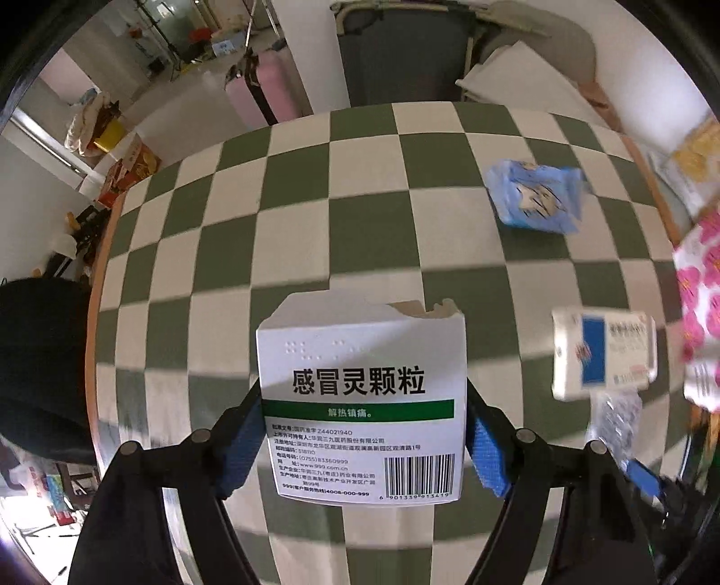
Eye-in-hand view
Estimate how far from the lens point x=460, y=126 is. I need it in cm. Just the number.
24.3

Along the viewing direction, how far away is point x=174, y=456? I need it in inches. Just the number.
2.4

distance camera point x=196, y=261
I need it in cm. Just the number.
24.6

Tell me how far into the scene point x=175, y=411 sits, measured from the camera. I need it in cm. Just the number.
21.3

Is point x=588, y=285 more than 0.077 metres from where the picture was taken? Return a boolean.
true

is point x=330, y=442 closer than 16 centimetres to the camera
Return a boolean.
true

